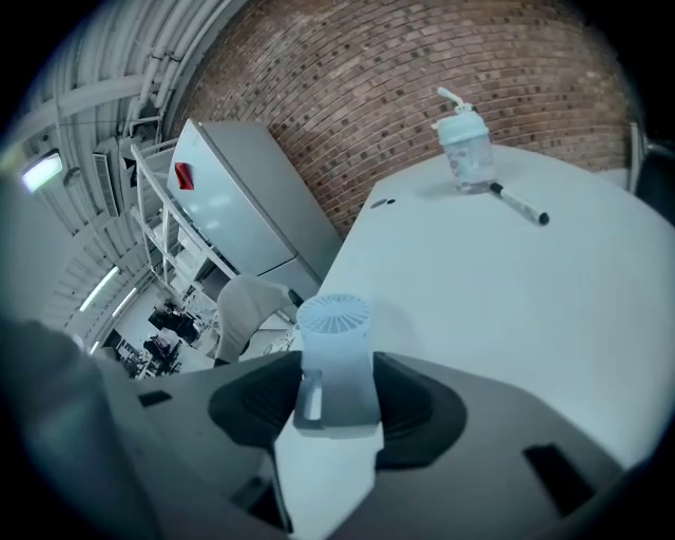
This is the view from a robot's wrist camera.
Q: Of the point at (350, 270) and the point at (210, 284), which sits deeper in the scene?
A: The point at (210, 284).
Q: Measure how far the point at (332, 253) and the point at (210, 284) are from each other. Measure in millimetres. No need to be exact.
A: 1554 mm.
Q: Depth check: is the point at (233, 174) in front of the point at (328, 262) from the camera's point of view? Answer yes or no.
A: Yes.
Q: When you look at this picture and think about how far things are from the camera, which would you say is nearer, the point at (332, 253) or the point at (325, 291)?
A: The point at (325, 291).
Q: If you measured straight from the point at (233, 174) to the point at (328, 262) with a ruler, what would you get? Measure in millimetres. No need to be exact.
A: 708 mm.
